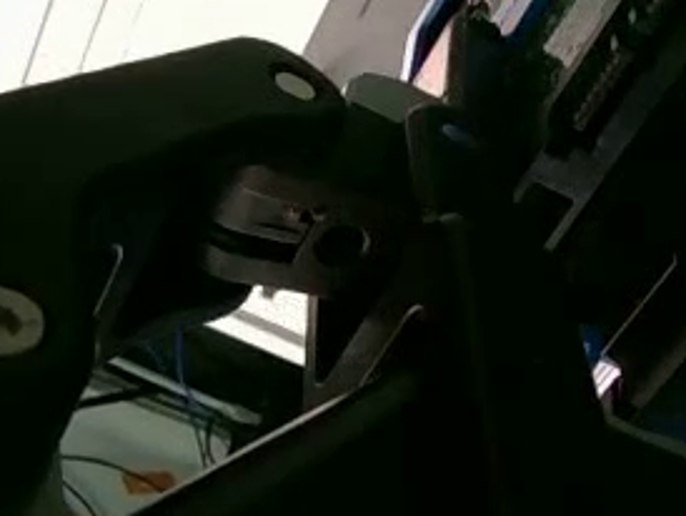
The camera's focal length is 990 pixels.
Input: Depth reading at the surface at 113,101 in centimetres? A rough figure will do. Digits only.
Output: 10
Input: is the surface at 216,174 further away than 20 centimetres from cam
Output: no
Input: Of the surface at 53,68 and the surface at 574,78, is the latter farther from the camera?
Output: no
Input: How far from the camera would you say the surface at 224,389 is in centimetres? A rough figure will do. Digits only.
Output: 149
Input: distance camera the surface at 371,341
Answer in centimetres. A rough figure will do. Digits only.
Output: 10
Input: depth of the surface at 569,6
Answer in centimetres. A rough figure will do. Digits only.
Output: 14
Input: how far is the surface at 53,68 from the surface at 574,78 in real life
Answer in centimetres. A rough figure will do. Digits only.
Output: 44
Input: Could you work out the distance between the surface at 216,174 and the surface at 569,6 in centimetres? A rough figure will do. Digits only.
Output: 7
